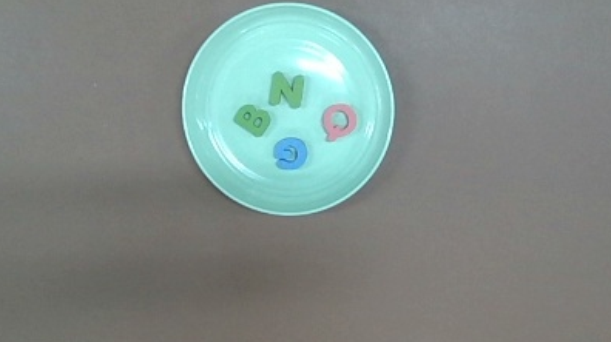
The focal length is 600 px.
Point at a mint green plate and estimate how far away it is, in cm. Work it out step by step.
Position in the image: (286, 94)
Edge pixels: (182, 109), (394, 109)
Apparent span = 394 - 182 = 212 px
Real span ≈ 19.7 cm
Depth = focal length · real span / apparent span = 600 · 19.7 / 212 = 55.8 cm
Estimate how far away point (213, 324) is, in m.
0.618
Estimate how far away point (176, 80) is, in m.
0.576
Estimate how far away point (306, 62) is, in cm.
57.2
